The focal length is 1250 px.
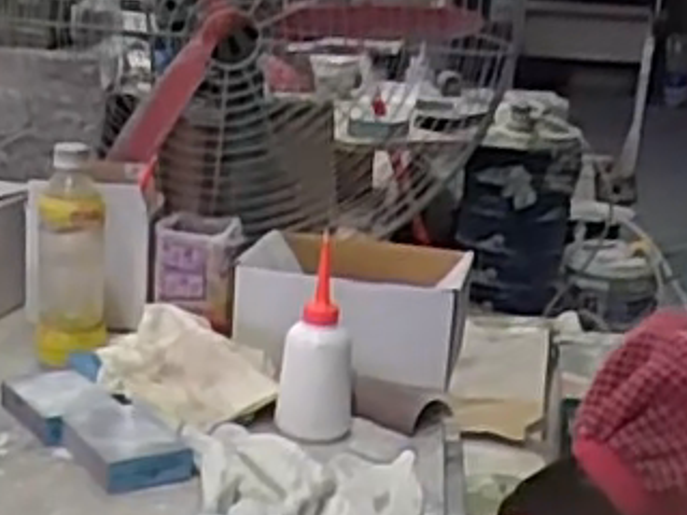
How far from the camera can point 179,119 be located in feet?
4.711

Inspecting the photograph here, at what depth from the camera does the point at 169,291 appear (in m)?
1.251

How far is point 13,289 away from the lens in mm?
1309

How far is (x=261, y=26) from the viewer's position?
144.6 centimetres

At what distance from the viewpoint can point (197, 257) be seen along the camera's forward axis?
125.7 cm

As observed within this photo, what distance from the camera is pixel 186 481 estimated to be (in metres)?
0.930

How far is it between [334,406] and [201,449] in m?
0.147

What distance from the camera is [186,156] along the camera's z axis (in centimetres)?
151.5

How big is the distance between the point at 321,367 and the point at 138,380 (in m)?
0.162

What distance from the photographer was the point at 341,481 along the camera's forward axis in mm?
902

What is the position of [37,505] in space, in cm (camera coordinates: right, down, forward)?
(-22.1, 17.9, 88.1)

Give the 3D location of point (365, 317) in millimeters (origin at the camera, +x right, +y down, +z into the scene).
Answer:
(19, 57, 1181)

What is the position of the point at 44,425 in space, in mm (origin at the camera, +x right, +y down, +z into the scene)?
(-243, 136, 990)

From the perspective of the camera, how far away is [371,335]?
3.910ft
